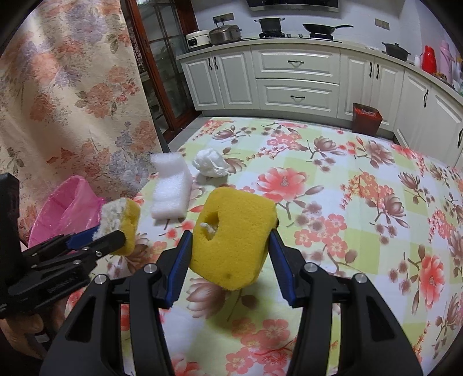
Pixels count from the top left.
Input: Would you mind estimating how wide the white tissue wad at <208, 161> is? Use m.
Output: I'd put it at 0.057 m.
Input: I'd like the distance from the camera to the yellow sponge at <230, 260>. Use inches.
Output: The yellow sponge at <230, 260> sits about 4.1 in away.
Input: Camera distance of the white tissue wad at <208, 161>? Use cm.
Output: Looks like 27.4 cm.
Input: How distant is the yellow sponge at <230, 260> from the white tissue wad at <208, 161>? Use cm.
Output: 19.5 cm or so.
